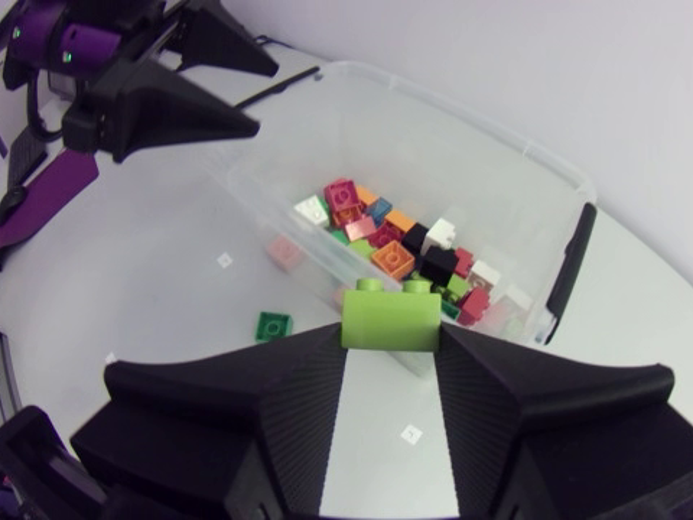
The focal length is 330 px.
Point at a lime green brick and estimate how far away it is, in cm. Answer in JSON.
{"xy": [391, 314], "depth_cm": 10.2}
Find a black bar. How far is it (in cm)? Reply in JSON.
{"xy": [571, 267], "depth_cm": 17.3}
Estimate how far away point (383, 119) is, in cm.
31.7
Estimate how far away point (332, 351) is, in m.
0.09
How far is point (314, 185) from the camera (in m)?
0.37
